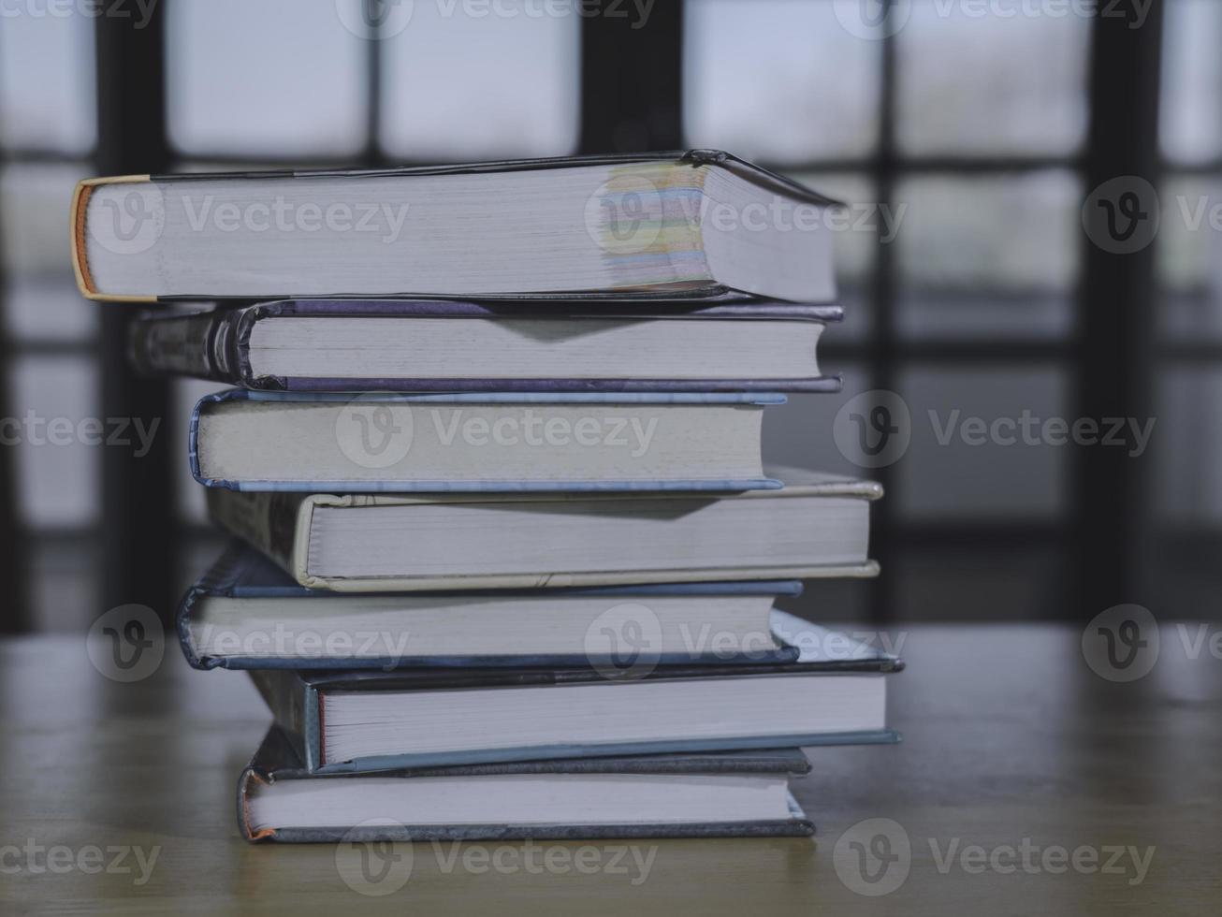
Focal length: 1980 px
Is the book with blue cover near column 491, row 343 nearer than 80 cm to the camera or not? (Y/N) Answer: Y
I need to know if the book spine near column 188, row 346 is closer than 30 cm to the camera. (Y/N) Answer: N
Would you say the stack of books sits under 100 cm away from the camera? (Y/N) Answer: Y
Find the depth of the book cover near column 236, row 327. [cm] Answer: approximately 46.3 cm
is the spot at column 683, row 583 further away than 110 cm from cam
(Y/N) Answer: N
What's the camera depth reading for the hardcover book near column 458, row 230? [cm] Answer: approximately 47.2 cm
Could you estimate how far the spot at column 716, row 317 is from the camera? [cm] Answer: approximately 48.6 cm
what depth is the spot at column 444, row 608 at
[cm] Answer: approximately 48.4 cm
